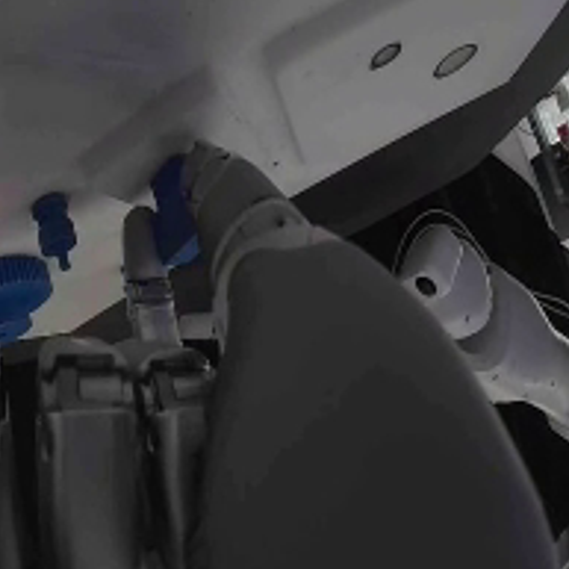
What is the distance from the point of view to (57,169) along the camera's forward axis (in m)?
0.115

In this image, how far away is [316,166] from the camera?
0.775 feet

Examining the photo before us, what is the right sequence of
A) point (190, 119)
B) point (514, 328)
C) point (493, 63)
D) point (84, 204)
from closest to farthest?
point (190, 119) < point (84, 204) < point (493, 63) < point (514, 328)

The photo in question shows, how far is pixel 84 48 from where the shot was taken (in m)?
0.079

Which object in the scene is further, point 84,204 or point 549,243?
point 549,243

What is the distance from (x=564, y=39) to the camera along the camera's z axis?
227 mm

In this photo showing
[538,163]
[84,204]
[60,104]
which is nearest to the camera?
[60,104]

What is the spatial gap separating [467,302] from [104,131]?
34.5cm

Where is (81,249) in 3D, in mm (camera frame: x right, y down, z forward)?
(-101, -15, 180)

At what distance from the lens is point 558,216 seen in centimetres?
146.3

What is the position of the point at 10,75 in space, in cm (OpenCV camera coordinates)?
(-6.1, -3.9, 7.2)

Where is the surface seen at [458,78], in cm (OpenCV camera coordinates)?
(9.5, -8.8, 19.3)

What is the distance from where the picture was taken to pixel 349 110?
17.4cm

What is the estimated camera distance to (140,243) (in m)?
0.140

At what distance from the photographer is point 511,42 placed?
17.9 cm

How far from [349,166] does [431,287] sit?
0.126m

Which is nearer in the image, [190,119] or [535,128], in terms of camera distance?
[190,119]

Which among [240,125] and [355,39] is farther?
[240,125]

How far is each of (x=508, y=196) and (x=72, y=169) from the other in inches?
57.86

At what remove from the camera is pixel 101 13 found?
74 millimetres

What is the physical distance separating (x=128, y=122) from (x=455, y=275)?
0.316 meters

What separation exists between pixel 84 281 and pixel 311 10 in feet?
0.605

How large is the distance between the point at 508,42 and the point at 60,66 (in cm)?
20.7
